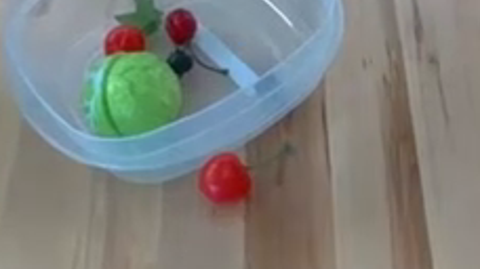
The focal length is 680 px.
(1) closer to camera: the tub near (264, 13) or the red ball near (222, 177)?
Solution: red ball
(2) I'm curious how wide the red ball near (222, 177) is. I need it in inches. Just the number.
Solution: 1.0
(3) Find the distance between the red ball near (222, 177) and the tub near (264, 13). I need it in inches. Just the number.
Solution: 5.2
